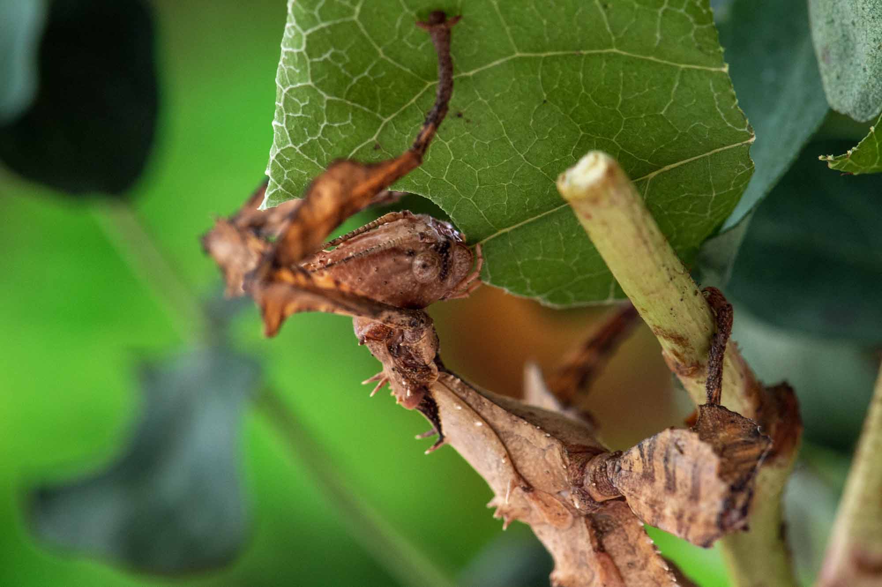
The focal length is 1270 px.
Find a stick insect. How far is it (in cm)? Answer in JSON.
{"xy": [463, 413], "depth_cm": 10.1}
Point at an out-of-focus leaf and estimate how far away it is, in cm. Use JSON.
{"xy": [164, 474], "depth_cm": 16.4}
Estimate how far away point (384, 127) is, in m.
0.089
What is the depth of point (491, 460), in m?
0.102
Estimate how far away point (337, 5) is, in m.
0.082
